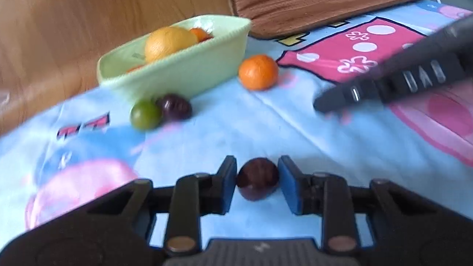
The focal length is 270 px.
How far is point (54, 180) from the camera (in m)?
0.192
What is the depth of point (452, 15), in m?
0.366
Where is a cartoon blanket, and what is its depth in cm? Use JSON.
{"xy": [218, 133], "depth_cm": 21.8}
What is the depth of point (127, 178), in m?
0.187
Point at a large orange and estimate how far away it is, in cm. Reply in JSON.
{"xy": [169, 42], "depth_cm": 28.9}
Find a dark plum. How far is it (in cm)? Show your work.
Pixel: (257, 183)
Edge pixels: (239, 191), (276, 166)
Size in the image = √((276 - 239)² + (191 - 166)²) = 45 px
True size ≈ 2.5 cm
Distance from the camera = focal length × true size / size in the image = 270 × 2.5 / 45 = 15.0 cm
